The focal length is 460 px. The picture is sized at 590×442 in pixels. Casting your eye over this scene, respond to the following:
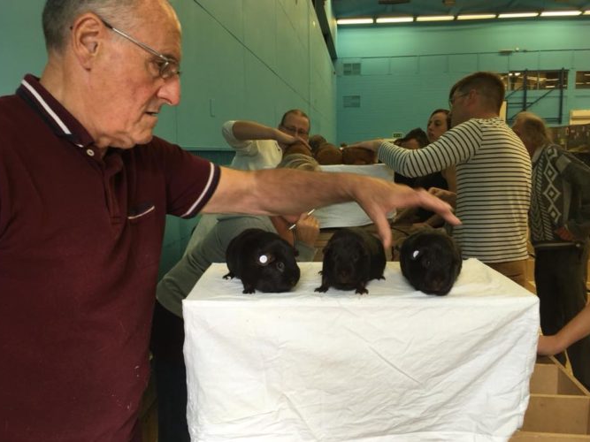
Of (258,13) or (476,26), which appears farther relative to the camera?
(476,26)

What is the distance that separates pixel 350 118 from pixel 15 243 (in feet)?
55.4

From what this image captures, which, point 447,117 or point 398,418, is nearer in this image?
point 398,418

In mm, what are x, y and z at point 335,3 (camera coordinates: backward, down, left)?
(-15194, -7163, -1344)

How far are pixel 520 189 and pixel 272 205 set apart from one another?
1.34 metres

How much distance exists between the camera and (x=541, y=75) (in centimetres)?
1566

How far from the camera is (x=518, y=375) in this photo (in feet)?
3.51

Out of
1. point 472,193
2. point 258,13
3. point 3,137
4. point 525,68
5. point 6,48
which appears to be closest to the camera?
point 3,137

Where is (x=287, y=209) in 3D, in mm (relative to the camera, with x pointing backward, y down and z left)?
(-1310, -31, 22)

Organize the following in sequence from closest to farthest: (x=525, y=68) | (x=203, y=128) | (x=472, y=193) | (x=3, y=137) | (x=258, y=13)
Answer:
(x=3, y=137), (x=472, y=193), (x=203, y=128), (x=258, y=13), (x=525, y=68)

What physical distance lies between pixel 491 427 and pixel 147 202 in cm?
97

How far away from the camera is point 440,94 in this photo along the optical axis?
52.9 feet

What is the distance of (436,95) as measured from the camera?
16.1m

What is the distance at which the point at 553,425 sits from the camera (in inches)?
51.8

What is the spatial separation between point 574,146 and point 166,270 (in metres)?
8.18

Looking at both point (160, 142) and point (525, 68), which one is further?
point (525, 68)

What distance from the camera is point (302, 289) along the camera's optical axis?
115 cm

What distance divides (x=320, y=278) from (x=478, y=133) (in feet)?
3.84

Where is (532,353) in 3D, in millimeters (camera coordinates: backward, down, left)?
(-1069, 308, -552)

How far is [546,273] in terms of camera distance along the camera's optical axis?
286 cm

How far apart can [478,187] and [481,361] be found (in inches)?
45.3

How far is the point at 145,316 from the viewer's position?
1036 mm

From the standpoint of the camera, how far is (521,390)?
1.07 metres
